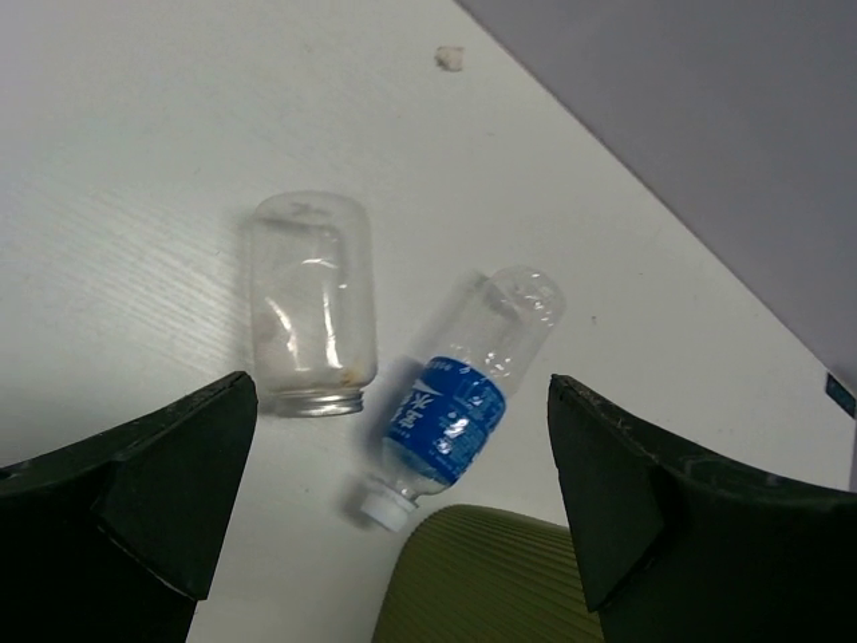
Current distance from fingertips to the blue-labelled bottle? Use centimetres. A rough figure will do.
20
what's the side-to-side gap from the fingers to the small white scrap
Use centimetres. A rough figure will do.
right: 3
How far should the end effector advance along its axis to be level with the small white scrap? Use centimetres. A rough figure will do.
36
